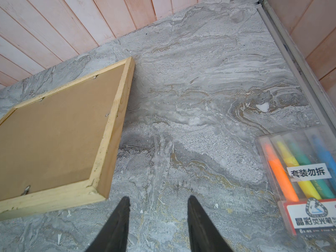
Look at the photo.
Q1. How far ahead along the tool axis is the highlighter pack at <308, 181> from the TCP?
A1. 8.8 centimeters.

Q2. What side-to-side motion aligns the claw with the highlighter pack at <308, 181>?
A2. Right by 22.8 centimeters.

